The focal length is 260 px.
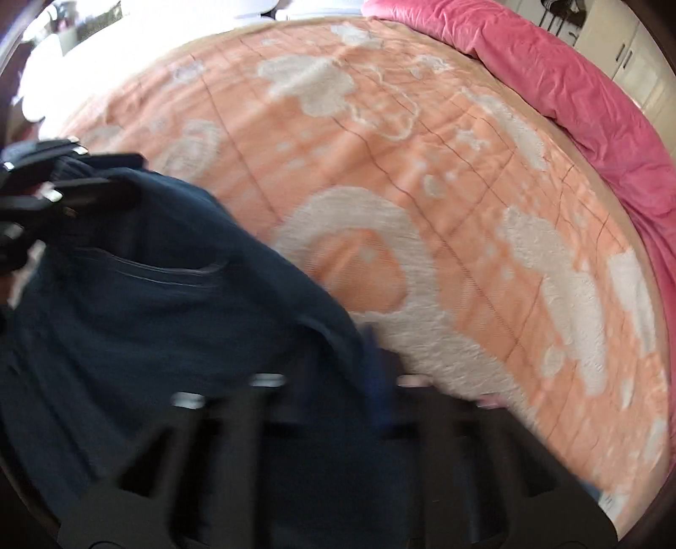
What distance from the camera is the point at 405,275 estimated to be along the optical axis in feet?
0.454

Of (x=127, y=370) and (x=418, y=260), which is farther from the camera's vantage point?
(x=418, y=260)

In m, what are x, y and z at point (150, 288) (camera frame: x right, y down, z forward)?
(-0.089, 0.009, 0.100)

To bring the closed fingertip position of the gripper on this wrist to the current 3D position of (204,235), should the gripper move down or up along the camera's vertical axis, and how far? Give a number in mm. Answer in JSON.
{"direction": "up", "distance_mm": 52}

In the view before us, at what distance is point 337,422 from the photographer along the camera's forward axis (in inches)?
4.07

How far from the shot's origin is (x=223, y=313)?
0.358ft

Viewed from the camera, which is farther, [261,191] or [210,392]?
[261,191]

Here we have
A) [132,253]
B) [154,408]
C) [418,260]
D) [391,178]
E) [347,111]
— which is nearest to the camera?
[154,408]

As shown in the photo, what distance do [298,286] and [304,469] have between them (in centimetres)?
8.5

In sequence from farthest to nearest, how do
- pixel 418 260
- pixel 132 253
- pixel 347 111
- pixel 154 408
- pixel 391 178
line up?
pixel 347 111 > pixel 391 178 > pixel 418 260 > pixel 132 253 > pixel 154 408

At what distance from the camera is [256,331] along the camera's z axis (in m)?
0.111

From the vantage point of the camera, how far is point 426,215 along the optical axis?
15.7 centimetres

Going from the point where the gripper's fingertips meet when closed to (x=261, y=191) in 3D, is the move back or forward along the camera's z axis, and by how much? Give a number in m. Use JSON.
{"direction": "forward", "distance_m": 0.020}

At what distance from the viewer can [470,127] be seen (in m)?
0.211

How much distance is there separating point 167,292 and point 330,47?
35.7 centimetres

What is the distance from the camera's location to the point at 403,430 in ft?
0.213

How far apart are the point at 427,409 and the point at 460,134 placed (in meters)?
0.236

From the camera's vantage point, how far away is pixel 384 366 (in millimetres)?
92

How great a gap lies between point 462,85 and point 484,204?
232mm

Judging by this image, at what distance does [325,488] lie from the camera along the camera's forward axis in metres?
0.086

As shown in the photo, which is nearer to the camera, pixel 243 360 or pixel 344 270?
pixel 243 360

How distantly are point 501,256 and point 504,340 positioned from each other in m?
0.058

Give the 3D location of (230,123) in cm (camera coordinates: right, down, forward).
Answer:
(-8.7, -11.9, 17.5)

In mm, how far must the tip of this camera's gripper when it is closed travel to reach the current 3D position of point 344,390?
27

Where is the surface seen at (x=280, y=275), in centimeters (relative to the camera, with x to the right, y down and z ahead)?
(-2.5, 0.3, 11.2)

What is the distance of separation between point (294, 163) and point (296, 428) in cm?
15.1

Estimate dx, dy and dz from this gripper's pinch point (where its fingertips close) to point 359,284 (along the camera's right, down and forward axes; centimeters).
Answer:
(1.0, -2.9, 0.4)
